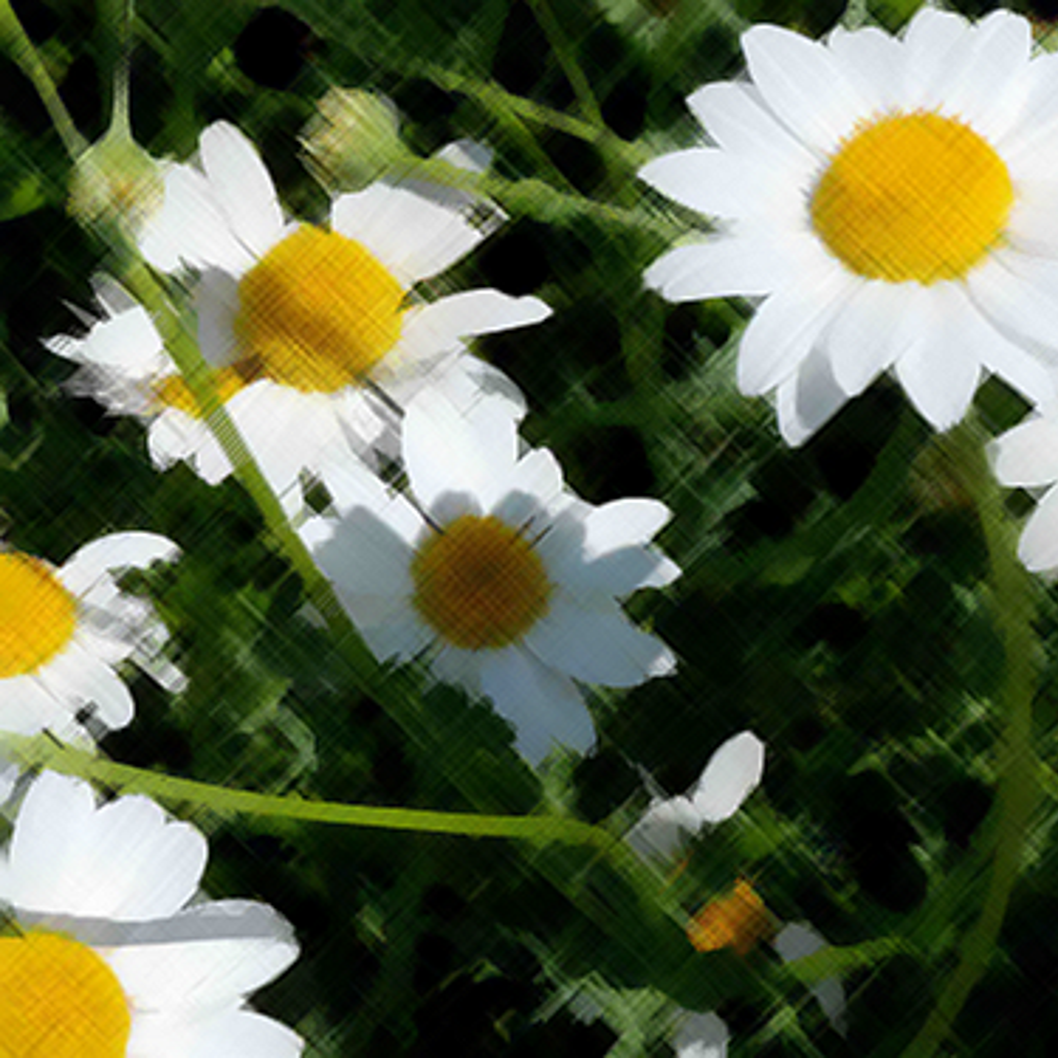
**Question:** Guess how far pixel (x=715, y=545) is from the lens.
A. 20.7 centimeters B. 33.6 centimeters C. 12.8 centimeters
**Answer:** A. 20.7 centimeters

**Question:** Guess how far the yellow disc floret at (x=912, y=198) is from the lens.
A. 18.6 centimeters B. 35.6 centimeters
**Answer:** A. 18.6 centimeters

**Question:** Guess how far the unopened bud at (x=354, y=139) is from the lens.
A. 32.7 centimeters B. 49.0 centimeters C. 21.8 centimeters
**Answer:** C. 21.8 centimeters

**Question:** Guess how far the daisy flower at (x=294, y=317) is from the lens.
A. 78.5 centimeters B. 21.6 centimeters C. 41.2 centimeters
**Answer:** B. 21.6 centimeters

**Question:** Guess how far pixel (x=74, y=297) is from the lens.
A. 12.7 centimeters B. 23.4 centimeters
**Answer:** B. 23.4 centimeters

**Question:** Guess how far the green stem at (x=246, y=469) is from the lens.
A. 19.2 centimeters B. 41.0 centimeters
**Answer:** A. 19.2 centimeters

